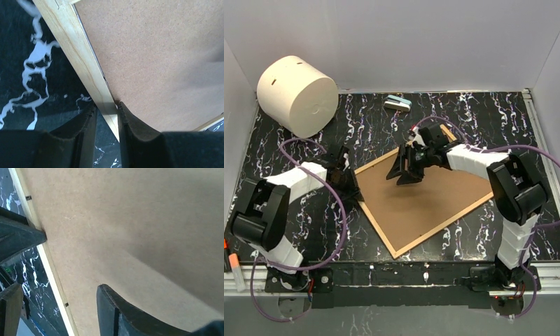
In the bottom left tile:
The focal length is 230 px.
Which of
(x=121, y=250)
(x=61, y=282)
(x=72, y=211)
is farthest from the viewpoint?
(x=61, y=282)

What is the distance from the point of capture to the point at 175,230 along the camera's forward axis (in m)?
0.140

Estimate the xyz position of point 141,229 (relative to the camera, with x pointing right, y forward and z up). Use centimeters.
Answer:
(1.8, 15.6, 1.4)

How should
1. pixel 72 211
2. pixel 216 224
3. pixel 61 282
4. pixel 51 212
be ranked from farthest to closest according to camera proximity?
pixel 61 282 > pixel 51 212 > pixel 72 211 > pixel 216 224

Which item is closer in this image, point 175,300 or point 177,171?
point 177,171

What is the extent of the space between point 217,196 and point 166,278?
59 millimetres

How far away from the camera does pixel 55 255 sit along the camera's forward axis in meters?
0.255

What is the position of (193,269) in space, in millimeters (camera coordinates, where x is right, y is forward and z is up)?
(45, 142, -10)

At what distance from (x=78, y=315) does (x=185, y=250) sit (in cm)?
17.6

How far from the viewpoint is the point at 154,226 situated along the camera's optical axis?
0.148 metres

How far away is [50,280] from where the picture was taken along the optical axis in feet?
0.903

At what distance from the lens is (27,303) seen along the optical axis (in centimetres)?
44.1

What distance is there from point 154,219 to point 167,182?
0.077 feet

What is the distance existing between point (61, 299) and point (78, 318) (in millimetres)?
31

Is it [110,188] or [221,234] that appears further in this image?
[110,188]

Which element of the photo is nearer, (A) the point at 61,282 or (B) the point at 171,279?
(B) the point at 171,279

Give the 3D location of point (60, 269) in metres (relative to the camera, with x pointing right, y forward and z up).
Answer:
(-0.060, 0.261, -0.020)

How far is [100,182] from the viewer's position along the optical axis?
0.163 metres

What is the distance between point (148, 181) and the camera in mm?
138

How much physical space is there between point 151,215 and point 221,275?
0.164ft

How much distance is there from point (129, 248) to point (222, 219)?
2.51 inches

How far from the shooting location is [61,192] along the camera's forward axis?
19.8 centimetres

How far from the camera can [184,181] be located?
0.126 meters
